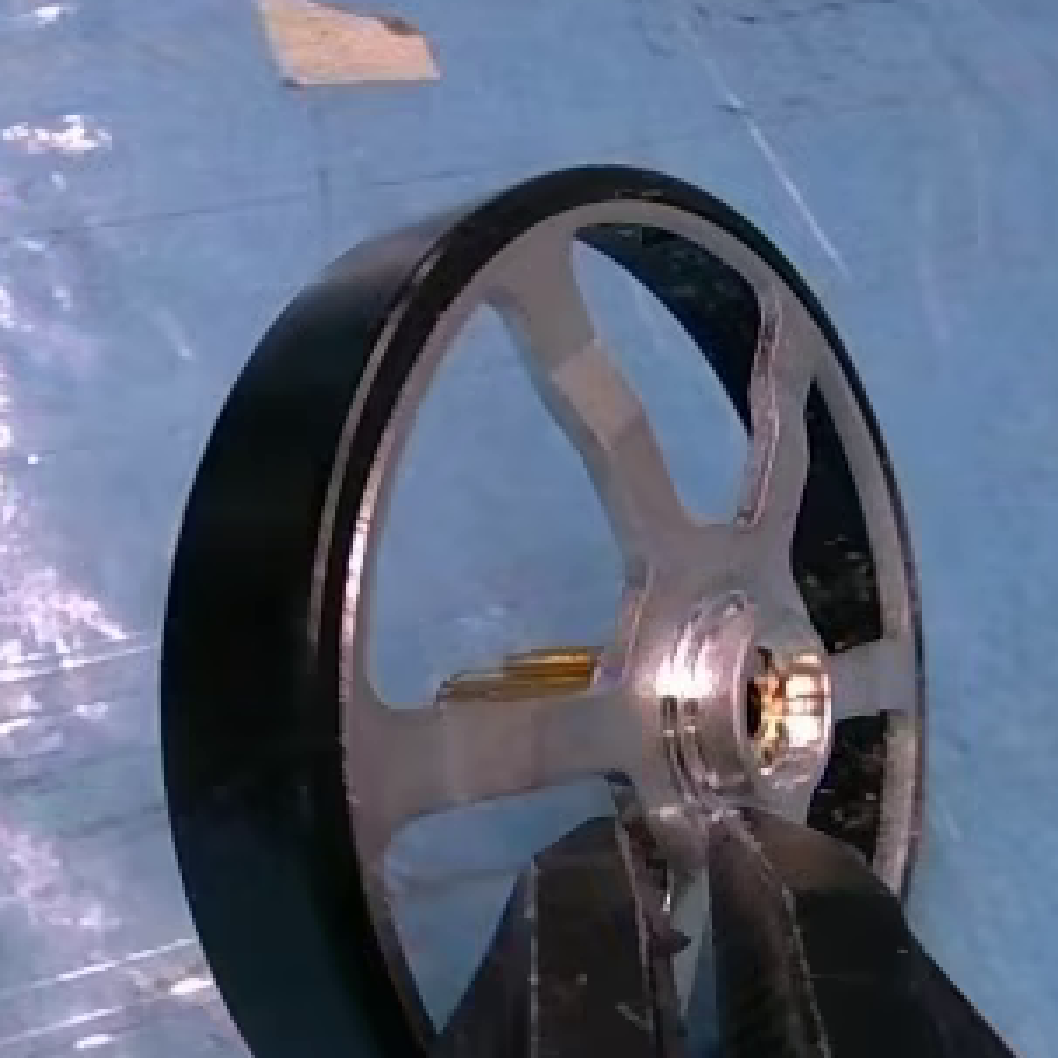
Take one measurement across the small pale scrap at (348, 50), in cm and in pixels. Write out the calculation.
Actual span ≈ 2.7 cm
Opposite edges: (267, 31), (437, 72)
Span in the image = sqrt((437 - 267)^2 + (72 - 31)^2) = 175 px
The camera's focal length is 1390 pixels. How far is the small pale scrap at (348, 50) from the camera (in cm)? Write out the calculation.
Depth = focal length * actual span / span in the image = 1390 * 2.7 / 175 = 21.4 cm
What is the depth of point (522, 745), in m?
0.10
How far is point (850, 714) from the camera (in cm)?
13.7
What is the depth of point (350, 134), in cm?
19.8
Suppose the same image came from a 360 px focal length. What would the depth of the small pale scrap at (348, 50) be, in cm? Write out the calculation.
Depth = focal length * actual span / span in the image = 360 * 2.7 / 175 = 5.6 cm
